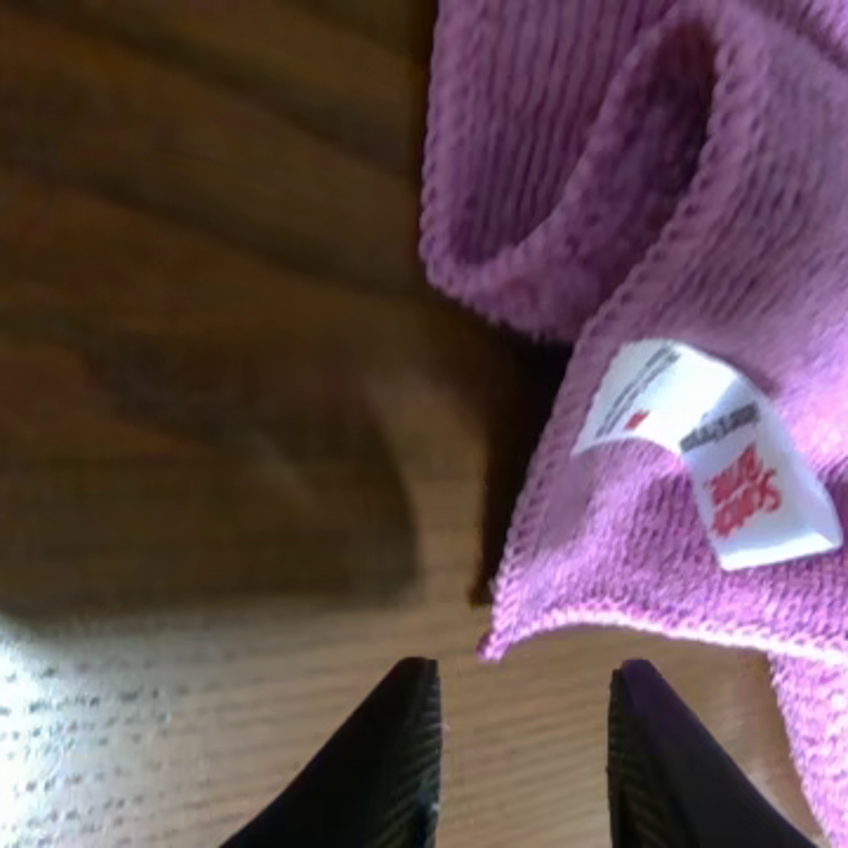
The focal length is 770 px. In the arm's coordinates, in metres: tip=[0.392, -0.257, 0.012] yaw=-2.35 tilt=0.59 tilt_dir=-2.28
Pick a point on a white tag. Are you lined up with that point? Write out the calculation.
White tag: pixel (677, 401)
Spot straight below the gripper: (430, 608)
Gap right in the picture ≈ 0.025 m
Gap up in the picture ≈ 0.033 m
Picture right, in the arm's axes = (cos(yaw), sin(yaw)) = (cos(-2.35), sin(-2.35)) = (-0.703, -0.711)
Picture up, in the arm's axes = (-sin(yaw), cos(yaw)) = (0.711, -0.703)
Move = gap right · picture right + gap up · picture up = 0.025 · (-0.703, -0.711) + 0.033 · (0.711, -0.703) = (0.006, -0.041) m
Target = tip + move = (0.392, -0.257) + (0.006, -0.041) = (0.398, -0.298) m
Length of the move = √(0.006² + (-0.041)²) = 0.041 m
Lined up (within 0.02 m)? 0.041 ≥ 0.02, so no
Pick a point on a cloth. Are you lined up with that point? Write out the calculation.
Cloth: pixel (724, 173)
Spot straight below the gripper: (430, 608)
Gap right in the picture ≈ 0.017 m
Gap up in the picture ≈ 0.061 m
Picture right, in the arm's axes = (cos(yaw), sin(yaw)) = (cos(-2.35), sin(-2.35)) = (-0.703, -0.711)
Picture up, in the arm's axes = (-sin(yaw), cos(yaw)) = (0.711, -0.703)
Move = gap right · picture right + gap up · picture up = 0.017 · (-0.703, -0.711) + 0.061 · (0.711, -0.703) = (0.031, -0.055) m
Target = tip + move = (0.392, -0.257) + (0.031, -0.055) = (0.423, -0.312) m
Length of the move = √(0.031² + (-0.055)²) = 0.063 m
Lined up (within 0.02 m)? 0.063 ≥ 0.02, so no
